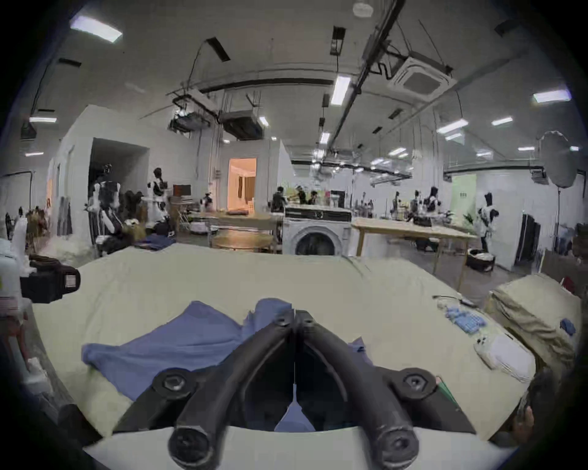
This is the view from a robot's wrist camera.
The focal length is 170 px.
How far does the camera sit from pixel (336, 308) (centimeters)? 54.1
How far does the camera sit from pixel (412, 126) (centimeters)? 490.4
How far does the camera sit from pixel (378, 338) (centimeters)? 38.6
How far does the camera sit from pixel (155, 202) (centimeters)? 295.4
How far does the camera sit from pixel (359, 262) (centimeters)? 96.9
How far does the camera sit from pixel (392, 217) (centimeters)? 585.5
